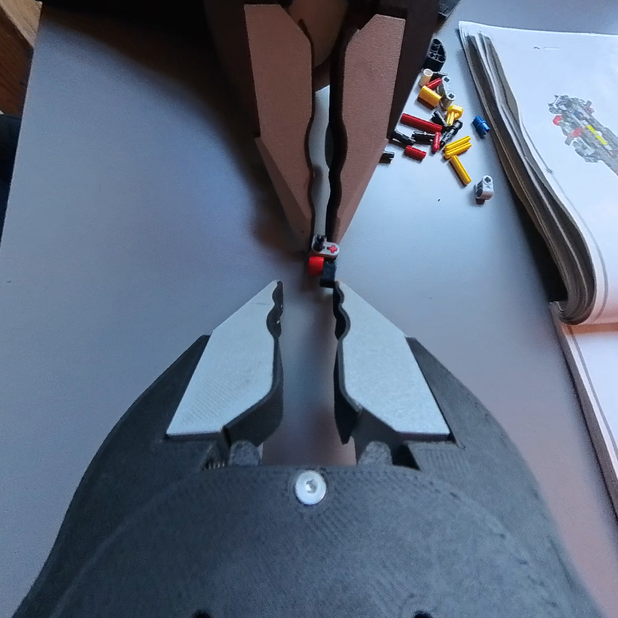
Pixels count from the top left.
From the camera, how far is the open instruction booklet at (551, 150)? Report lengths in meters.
approximately 0.182 meters
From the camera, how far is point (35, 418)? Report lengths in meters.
approximately 0.124 meters
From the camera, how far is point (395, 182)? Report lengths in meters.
approximately 0.182 meters
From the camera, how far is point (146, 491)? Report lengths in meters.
approximately 0.052 meters
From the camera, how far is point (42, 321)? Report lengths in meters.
approximately 0.135 meters
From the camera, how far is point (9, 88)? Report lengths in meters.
approximately 0.649 meters
